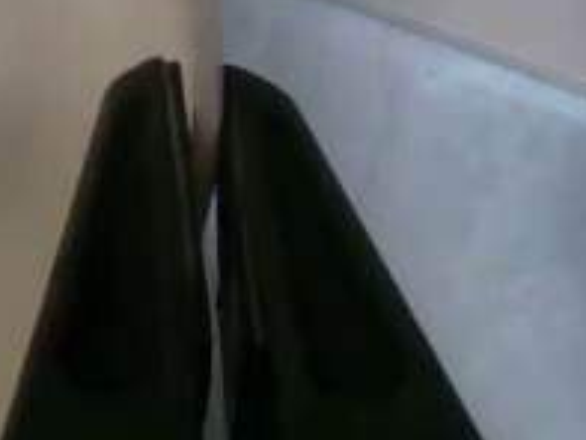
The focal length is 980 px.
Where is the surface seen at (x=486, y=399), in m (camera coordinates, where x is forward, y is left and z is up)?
(0.665, -0.118, -0.112)

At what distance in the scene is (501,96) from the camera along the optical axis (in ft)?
2.21

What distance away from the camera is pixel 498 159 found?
0.67 metres

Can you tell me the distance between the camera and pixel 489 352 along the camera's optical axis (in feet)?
2.18

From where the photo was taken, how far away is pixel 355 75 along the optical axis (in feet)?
2.20

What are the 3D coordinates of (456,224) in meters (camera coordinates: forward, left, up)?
(0.668, -0.103, -0.001)

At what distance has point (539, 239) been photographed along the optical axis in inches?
26.31

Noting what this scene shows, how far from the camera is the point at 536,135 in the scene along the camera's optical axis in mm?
671

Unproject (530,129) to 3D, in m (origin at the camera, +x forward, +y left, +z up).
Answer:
(0.671, -0.152, 0.061)

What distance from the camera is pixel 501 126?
671mm

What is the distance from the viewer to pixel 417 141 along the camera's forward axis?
67.0cm

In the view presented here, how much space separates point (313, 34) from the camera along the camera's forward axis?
2.198ft
